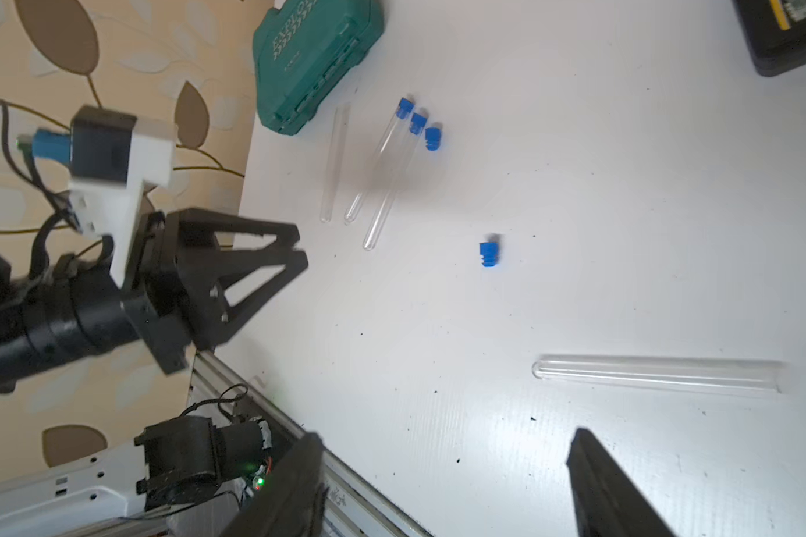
Distance from the claw tips to the blue stopper seen at x=433, y=134 is estimated at 13.9 inches.
Distance from the claw tips to the bare tube seen at x=736, y=377 is estimated at 9.0 inches.
